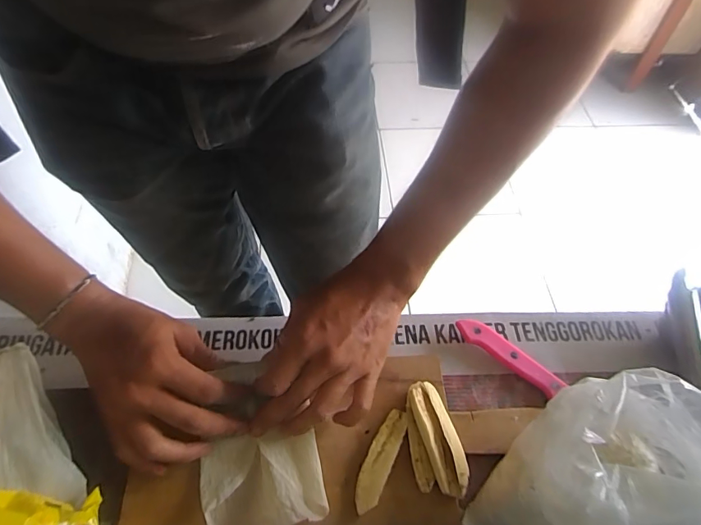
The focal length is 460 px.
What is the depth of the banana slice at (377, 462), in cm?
36.3
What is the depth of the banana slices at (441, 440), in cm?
36.9
